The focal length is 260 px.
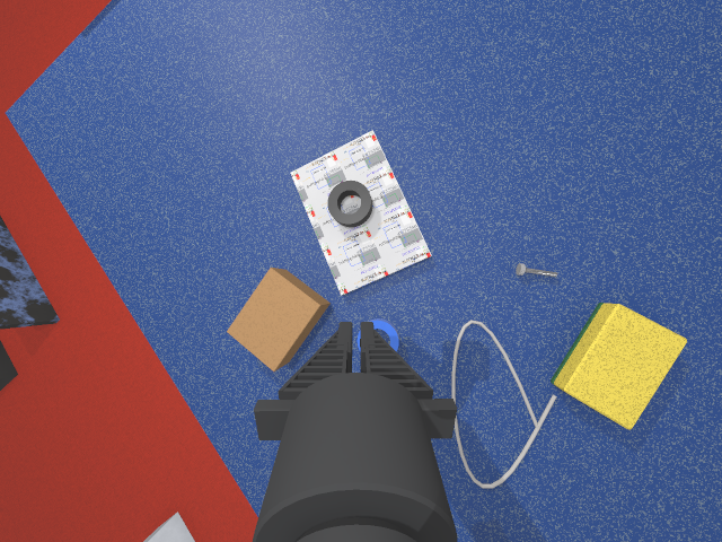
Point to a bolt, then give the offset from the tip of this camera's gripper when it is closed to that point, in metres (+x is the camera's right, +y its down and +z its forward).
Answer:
(522, 269), offset (0.200, -0.046, 0.135)

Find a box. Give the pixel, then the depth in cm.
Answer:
(278, 317), 32.5 cm

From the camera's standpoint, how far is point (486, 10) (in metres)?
0.355

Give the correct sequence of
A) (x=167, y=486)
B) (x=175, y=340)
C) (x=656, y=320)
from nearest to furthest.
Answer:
(x=656, y=320) < (x=175, y=340) < (x=167, y=486)

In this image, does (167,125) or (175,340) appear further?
(167,125)

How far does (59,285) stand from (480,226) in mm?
2089

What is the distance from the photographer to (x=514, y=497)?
31.3 cm

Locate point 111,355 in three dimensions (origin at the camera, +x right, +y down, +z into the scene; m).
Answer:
(-1.279, 0.430, 1.324)

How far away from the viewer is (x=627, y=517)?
294mm

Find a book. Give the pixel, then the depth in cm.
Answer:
(385,226), 34.6 cm

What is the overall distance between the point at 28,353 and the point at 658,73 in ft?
8.284

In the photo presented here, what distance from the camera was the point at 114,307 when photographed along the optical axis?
133.9 centimetres

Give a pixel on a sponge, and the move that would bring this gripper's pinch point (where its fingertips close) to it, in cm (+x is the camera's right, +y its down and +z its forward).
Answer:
[618,363], offset (28.2, 5.6, 10.0)

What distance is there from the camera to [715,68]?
12.12 inches

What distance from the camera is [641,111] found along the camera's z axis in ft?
1.042

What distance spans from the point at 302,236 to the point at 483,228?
247mm

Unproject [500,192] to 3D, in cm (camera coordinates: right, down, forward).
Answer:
(18.2, -10.2, 33.7)

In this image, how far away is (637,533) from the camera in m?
0.292

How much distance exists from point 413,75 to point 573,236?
30.4cm

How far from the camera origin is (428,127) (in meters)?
0.357

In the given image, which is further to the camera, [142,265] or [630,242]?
[142,265]
